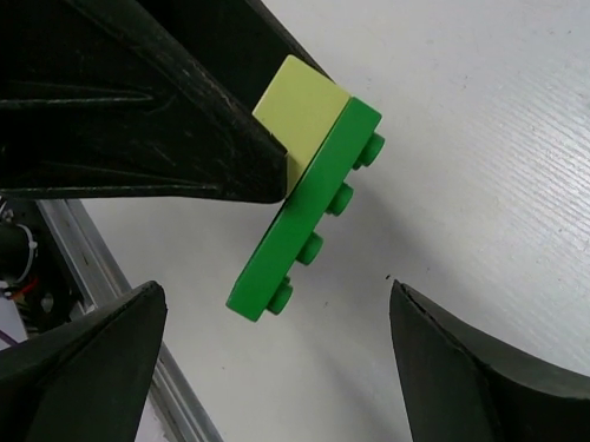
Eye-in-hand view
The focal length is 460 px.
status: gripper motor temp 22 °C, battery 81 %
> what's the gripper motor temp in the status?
The gripper motor temp is 22 °C.
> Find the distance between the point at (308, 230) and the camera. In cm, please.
12 centimeters
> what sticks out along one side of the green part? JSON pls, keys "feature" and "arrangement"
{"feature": "round studs", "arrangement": "single row"}
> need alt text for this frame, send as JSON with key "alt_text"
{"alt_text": "Black gripper holding a yellow-green and green toy brick piece above a pale surface"}
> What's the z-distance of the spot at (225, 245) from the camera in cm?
37 centimeters
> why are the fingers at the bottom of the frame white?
They aren't white, they're black.
